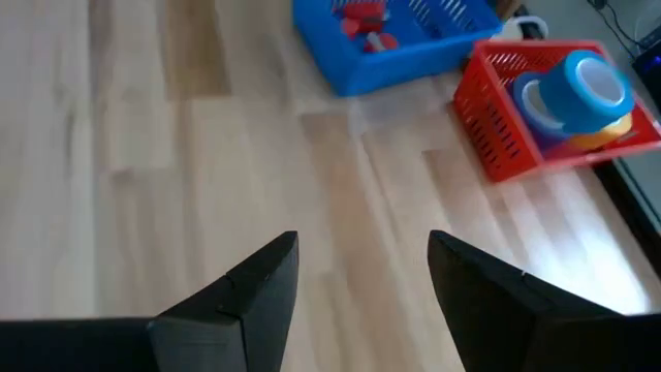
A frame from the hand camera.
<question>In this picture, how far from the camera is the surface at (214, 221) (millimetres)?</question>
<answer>It's about 202 millimetres away.</answer>
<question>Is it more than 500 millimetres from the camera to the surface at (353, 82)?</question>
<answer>no</answer>
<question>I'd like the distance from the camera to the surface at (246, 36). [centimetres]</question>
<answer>26.9 centimetres.</answer>
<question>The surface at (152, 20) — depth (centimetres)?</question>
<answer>Roughly 25.0 centimetres from the viewpoint.</answer>
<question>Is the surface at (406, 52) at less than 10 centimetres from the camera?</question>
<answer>no</answer>
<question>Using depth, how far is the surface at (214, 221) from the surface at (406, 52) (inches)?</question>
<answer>Straight line: 6.8 inches.</answer>
